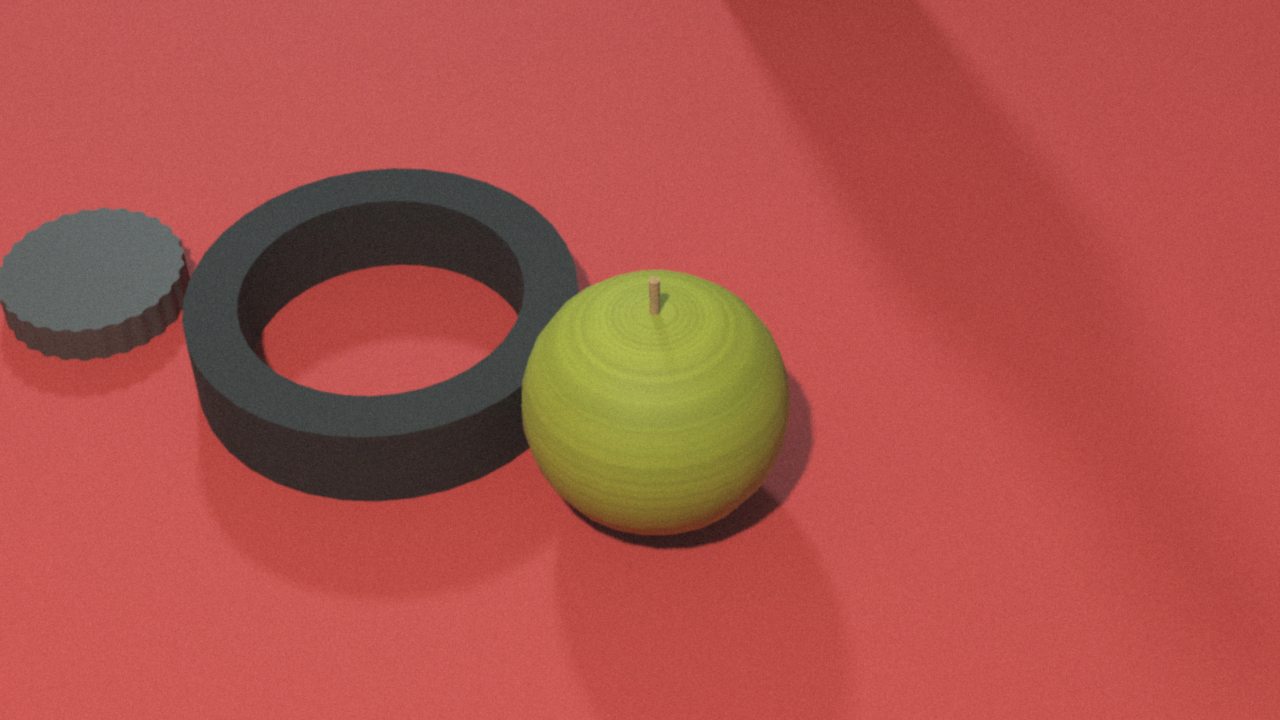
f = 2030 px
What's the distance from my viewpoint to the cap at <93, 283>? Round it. 56 cm
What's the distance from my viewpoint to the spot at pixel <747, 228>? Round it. 59 cm
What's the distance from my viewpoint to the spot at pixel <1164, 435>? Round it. 53 cm
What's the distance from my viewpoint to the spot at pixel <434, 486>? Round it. 52 cm
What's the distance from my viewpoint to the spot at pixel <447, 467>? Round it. 51 cm
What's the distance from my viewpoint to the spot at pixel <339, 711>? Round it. 47 cm
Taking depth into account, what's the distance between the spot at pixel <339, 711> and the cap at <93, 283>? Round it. 16 cm
